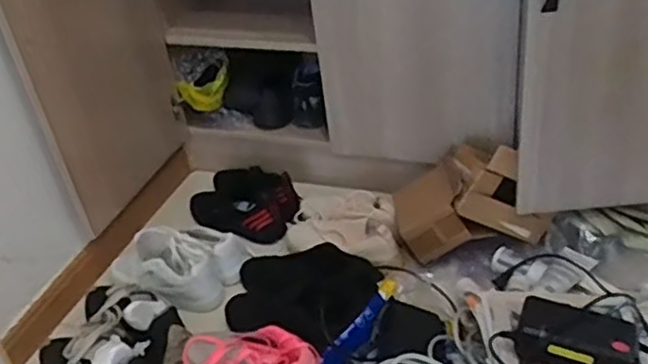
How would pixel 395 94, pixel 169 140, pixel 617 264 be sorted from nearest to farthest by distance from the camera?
pixel 617 264 < pixel 395 94 < pixel 169 140

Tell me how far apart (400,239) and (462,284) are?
15.1cm

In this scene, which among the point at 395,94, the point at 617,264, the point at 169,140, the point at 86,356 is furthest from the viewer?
the point at 169,140

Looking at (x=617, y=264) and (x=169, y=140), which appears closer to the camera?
(x=617, y=264)

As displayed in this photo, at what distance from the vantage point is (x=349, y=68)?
1.304 metres

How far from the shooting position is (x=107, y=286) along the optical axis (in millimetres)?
1269

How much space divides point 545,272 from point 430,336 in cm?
23.1

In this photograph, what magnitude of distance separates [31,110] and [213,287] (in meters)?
0.437

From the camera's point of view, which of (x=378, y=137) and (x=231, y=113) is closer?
(x=378, y=137)

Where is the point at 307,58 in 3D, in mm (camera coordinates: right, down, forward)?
(-34, -258, 1388)

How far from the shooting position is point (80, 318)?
124.5 centimetres

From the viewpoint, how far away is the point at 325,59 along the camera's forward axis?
131.1 cm

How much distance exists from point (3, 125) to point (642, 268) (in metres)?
1.132

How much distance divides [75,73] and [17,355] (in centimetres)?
50.5

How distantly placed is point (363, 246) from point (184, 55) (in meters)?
0.585

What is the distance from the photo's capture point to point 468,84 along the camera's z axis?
4.108ft

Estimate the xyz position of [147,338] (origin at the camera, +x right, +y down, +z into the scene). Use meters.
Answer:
(-0.289, 0.257, 1.108)

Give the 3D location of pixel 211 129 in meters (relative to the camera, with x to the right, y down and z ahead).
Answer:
(-0.263, -0.123, 1.562)

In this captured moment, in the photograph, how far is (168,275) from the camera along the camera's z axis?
123.2 cm

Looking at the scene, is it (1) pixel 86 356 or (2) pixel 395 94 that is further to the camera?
(2) pixel 395 94

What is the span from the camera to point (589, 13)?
100.0 centimetres

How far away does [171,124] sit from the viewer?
58.46 inches

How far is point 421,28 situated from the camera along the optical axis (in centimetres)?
122.0
